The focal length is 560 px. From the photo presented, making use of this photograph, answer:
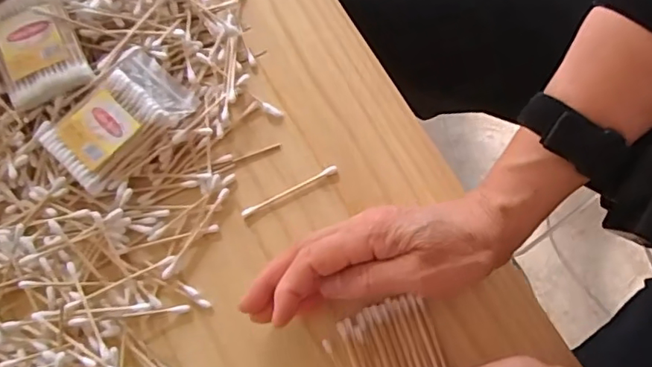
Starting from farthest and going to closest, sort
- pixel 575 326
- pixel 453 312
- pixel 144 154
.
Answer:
1. pixel 575 326
2. pixel 144 154
3. pixel 453 312

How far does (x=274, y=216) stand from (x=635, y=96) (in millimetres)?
230

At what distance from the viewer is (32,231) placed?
0.379 m

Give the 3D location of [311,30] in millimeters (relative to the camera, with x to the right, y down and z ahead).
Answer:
(-11, -115, 425)

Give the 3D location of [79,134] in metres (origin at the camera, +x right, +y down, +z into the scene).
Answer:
(-0.160, -0.032, 0.374)

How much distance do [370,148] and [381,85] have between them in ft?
0.166

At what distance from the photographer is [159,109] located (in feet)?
1.246

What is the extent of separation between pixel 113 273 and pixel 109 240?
0.023m

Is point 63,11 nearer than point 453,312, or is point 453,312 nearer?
point 453,312

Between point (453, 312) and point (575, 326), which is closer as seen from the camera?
point (453, 312)

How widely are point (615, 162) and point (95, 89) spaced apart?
0.329 metres

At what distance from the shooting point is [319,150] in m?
0.393

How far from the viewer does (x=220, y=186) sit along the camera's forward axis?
38.4 centimetres

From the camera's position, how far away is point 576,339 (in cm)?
79.6

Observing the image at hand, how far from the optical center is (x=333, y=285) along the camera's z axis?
31.6 cm

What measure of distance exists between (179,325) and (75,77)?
180 mm

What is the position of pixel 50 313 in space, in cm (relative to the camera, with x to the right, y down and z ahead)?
(-16.9, 8.0, 34.9)

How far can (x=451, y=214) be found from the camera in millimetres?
306

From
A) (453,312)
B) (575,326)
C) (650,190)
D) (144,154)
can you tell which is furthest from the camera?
(575,326)

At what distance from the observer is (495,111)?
19.52 inches

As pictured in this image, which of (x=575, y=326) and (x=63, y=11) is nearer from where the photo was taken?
(x=63, y=11)

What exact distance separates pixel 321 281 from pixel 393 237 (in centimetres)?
5.0

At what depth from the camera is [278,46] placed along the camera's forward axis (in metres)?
0.421
